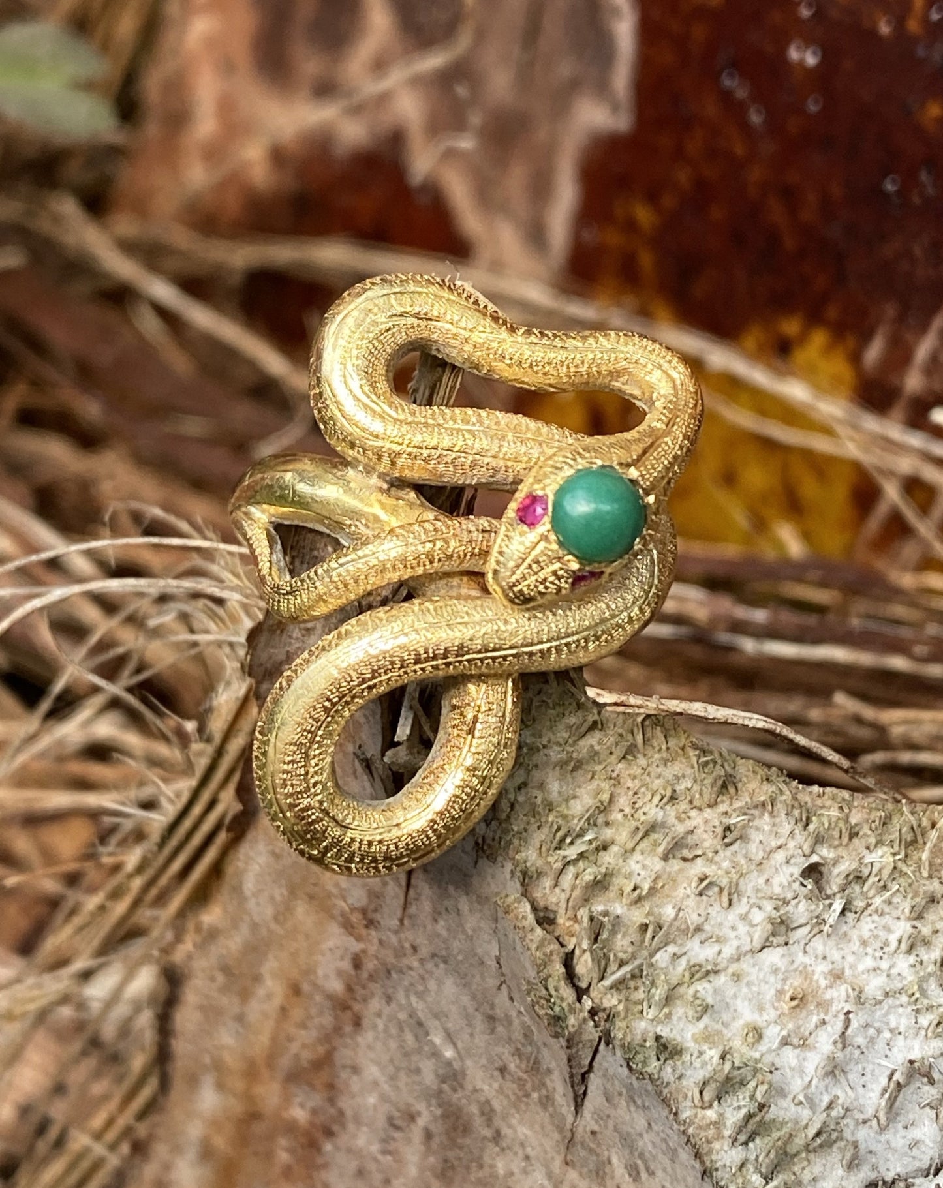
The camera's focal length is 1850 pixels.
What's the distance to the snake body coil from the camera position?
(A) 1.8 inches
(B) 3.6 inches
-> B
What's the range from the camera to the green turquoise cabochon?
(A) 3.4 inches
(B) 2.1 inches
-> A
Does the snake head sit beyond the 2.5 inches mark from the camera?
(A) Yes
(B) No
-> A
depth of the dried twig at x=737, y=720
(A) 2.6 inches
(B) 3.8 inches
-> B
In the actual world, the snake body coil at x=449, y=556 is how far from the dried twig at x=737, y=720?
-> 0.7 inches.
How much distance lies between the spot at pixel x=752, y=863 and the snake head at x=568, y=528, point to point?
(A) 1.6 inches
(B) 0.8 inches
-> B
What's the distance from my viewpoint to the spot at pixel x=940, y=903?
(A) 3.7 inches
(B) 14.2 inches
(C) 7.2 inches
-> A
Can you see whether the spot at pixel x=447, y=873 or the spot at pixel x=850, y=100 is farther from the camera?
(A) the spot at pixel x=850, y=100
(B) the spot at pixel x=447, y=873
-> A
